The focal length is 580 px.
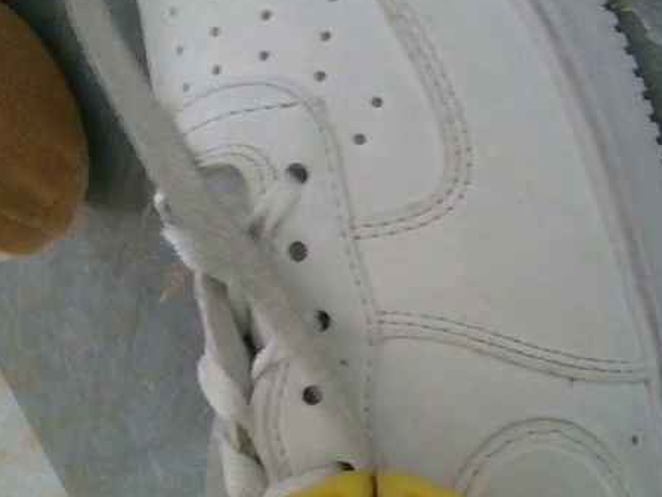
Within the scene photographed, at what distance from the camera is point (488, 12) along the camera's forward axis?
0.332 ft

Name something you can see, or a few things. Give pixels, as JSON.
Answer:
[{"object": "strand", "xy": [216, 228]}]

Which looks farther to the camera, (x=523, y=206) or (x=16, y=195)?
(x=16, y=195)

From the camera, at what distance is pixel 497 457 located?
0.10m

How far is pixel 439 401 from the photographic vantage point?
0.322ft

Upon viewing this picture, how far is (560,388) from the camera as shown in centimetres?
9.7

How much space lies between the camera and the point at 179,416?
12.78 inches

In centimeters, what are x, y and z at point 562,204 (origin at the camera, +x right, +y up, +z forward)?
(4.1, 0.8, 10.0)

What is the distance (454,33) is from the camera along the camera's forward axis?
10.1cm

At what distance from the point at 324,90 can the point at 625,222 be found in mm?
60

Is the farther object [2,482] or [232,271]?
[2,482]

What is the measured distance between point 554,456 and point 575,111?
0.200ft

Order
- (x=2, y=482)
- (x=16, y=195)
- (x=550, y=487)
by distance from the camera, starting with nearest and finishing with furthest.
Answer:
(x=550, y=487)
(x=16, y=195)
(x=2, y=482)

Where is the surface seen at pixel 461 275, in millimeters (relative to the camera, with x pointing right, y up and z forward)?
(23, -5, 99)

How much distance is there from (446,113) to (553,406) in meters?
0.05

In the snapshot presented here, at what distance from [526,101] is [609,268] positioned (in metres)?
0.03

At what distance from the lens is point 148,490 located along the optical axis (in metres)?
0.40

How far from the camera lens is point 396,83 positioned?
0.10 m
